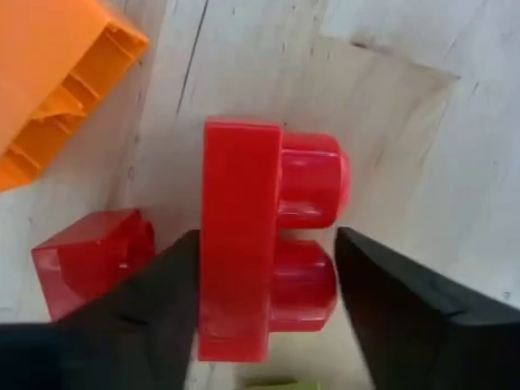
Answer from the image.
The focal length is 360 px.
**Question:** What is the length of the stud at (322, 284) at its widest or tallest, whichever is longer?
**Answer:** 1.0 inches.

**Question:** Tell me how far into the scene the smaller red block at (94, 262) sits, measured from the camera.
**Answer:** 3.7 inches.

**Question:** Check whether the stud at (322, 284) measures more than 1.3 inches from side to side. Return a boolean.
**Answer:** False

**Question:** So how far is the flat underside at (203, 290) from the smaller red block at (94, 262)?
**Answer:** 1.2 inches.

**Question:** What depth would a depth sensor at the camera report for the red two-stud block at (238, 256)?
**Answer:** 3.5 inches.

